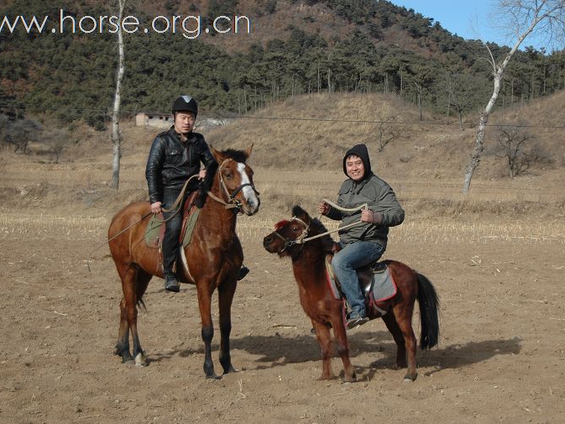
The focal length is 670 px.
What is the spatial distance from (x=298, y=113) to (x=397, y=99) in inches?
439

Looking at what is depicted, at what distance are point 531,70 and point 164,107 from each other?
40615 millimetres

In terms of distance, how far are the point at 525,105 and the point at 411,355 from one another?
2240 inches

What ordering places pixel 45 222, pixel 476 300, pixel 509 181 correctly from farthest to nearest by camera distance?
1. pixel 509 181
2. pixel 45 222
3. pixel 476 300

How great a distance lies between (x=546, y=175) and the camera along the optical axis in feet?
136

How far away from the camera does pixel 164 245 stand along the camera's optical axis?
7.34m

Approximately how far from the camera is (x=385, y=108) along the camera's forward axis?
6409 cm

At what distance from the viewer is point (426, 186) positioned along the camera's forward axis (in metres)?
33.3

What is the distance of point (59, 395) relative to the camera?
635cm

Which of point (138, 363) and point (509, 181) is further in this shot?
point (509, 181)

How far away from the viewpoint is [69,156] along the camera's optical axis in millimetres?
58287

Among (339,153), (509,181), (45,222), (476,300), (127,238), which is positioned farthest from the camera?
(339,153)

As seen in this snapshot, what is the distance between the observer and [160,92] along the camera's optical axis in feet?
260

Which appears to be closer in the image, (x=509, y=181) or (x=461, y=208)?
(x=461, y=208)

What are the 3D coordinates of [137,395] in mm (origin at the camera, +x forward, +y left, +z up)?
(6425, 1384, -1752)

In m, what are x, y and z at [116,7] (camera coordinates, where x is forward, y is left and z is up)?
(29.17, 7.19, 8.86)

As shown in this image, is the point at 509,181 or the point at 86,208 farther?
the point at 509,181

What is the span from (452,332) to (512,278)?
4035 millimetres

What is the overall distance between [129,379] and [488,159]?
42.2 meters

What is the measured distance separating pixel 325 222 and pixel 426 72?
59522 mm

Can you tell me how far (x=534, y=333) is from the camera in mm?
8854

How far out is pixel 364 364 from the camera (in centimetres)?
773

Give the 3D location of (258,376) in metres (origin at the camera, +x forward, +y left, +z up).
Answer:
(7.18, 0.26, -1.75)
